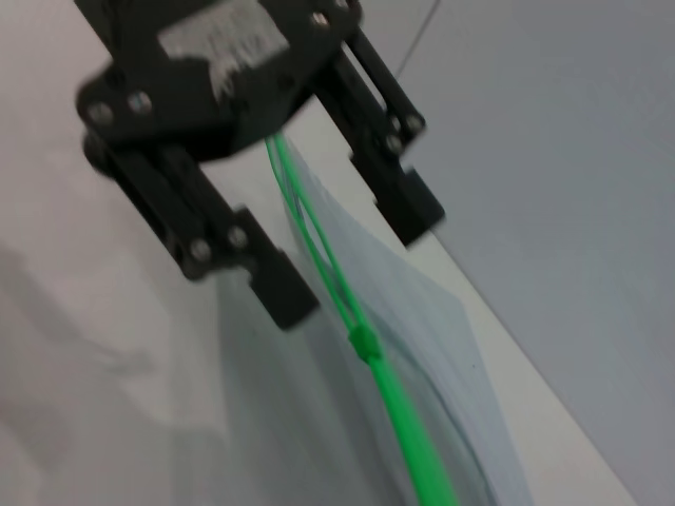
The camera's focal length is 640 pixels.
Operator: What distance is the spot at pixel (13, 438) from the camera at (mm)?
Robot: In this image, the depth of the spot at pixel (13, 438) is roughly 263 millimetres.
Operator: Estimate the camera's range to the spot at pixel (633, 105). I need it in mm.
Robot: The depth at the spot at pixel (633, 105) is 397 millimetres.
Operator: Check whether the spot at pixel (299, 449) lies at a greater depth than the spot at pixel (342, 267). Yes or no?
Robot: no
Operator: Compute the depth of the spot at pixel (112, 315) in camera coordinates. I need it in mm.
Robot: The distance from the camera to the spot at pixel (112, 315) comes out to 329 millimetres.
